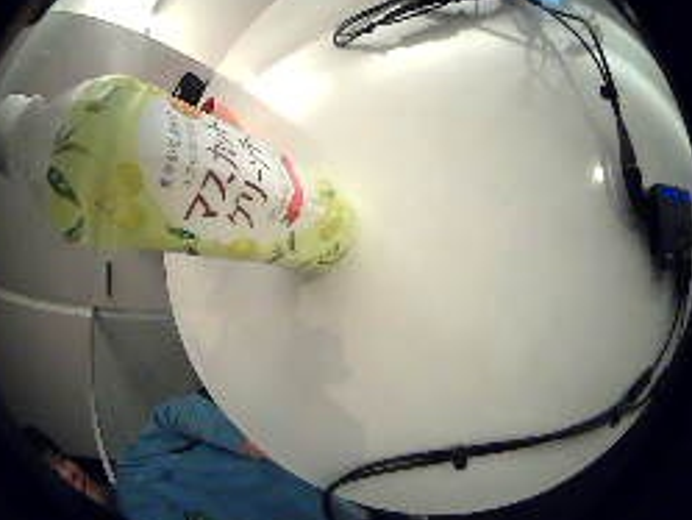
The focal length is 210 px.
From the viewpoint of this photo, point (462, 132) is 11.6 cm away.
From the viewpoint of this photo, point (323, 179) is 12.7 cm away.
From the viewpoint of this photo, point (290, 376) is 17.7 cm away.
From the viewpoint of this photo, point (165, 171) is 4.7 cm away.
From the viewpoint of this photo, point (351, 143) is 16.2 cm away.
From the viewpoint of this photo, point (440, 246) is 12.3 cm away.
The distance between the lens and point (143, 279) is 149.1 cm.
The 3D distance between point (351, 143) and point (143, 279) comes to 241.1 cm.
